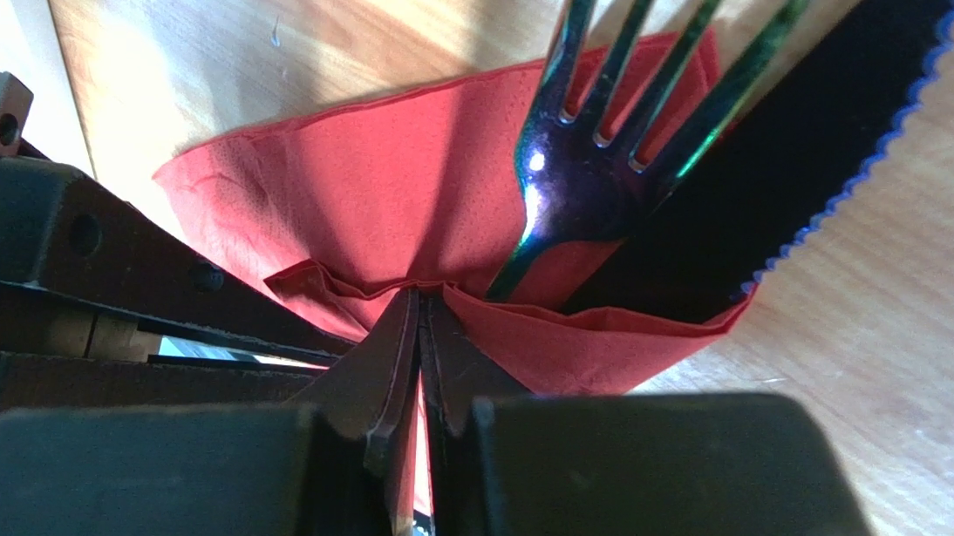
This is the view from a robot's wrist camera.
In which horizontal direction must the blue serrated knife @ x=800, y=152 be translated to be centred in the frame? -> left
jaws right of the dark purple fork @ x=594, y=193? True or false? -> false
